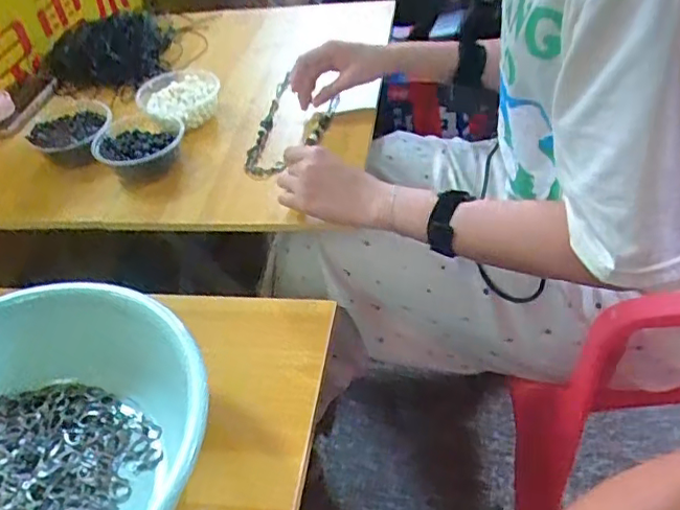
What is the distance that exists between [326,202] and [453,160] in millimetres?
261

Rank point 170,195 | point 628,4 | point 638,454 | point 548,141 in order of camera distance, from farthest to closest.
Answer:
point 638,454 > point 170,195 > point 548,141 > point 628,4

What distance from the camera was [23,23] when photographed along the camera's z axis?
1061mm

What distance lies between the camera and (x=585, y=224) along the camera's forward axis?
19.81 inches

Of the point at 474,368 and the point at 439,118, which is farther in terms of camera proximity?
the point at 439,118

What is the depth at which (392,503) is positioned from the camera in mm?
1001

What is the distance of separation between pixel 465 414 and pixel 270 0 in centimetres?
128.0

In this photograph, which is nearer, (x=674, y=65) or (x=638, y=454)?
(x=674, y=65)

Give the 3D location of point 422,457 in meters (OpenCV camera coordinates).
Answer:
(0.138, 0.340, 1.049)

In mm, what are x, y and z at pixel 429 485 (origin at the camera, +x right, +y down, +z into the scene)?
(146, 375, 1016)

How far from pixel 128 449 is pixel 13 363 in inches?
5.45

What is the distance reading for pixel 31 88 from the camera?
971mm

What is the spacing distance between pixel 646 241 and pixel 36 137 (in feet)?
2.43

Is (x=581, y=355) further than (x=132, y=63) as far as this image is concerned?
No

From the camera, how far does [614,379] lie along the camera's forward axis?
683mm

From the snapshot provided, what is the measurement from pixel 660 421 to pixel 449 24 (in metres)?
0.72

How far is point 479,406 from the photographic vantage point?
1.08 m

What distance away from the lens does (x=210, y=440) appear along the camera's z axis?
0.54 m

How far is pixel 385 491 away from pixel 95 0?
1.09 m

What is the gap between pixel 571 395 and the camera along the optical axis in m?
0.73

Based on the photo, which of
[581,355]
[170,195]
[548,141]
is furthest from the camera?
[170,195]

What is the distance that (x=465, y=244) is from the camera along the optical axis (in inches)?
23.49

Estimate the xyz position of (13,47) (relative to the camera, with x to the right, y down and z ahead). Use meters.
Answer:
(-0.542, -0.344, 1.036)
